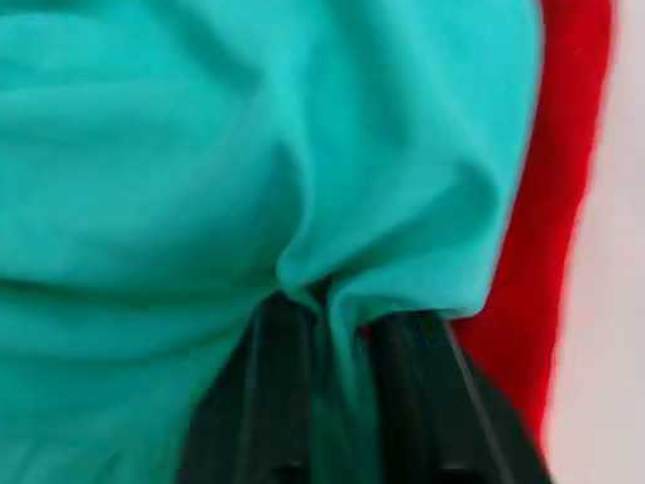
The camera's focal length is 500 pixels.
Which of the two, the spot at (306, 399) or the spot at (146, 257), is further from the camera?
the spot at (146, 257)

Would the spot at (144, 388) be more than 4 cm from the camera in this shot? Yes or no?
yes

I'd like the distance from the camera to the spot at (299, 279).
~8.1 cm

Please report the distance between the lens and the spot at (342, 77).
~8.6 cm

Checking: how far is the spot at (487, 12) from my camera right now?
~9.4 cm

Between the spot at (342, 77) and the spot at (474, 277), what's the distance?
~4.1 cm

